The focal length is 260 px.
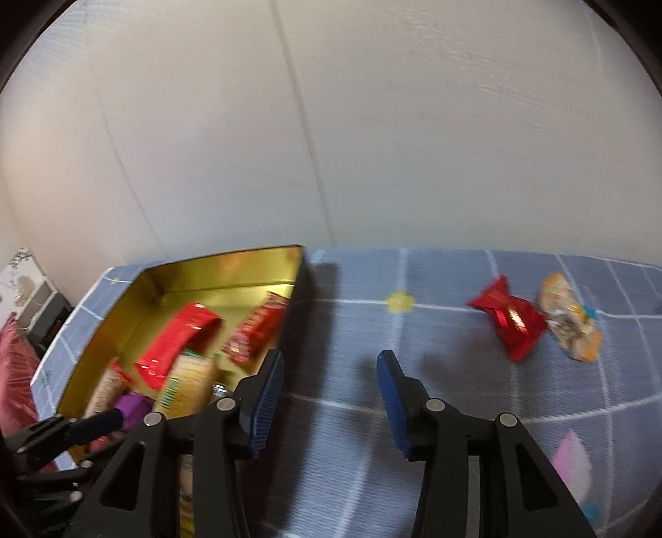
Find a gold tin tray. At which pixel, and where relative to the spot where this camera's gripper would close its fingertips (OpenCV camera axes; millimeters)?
(225, 265), offset (-124, -65, 156)

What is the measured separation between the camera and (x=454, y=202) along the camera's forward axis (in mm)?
274

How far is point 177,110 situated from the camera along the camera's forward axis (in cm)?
25.7

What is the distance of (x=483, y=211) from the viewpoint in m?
0.269

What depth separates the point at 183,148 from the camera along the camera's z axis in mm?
303

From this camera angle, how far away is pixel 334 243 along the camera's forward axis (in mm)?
367

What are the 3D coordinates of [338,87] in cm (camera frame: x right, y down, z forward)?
(1.0, -22.1, 21.4)

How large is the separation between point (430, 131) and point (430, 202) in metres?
0.091

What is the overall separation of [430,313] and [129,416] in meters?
0.291

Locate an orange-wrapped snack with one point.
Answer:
(569,327)

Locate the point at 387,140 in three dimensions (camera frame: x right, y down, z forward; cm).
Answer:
(6.6, -16.9, 24.6)

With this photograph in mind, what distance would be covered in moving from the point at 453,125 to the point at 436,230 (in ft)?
0.460

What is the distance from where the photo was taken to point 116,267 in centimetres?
52.7

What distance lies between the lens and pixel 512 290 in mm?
207

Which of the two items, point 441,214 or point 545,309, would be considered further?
point 441,214

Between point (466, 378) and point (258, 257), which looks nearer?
point (466, 378)

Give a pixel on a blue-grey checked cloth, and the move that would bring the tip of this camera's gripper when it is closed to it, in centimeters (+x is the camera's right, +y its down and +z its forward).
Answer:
(413,331), offset (7.1, -0.1, 7.6)

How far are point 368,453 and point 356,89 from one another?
0.333 meters

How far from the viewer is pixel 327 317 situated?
0.787 feet

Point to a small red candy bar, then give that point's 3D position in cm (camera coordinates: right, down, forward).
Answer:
(256, 331), at (-6.7, 3.9, 22.6)

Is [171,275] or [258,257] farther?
[171,275]
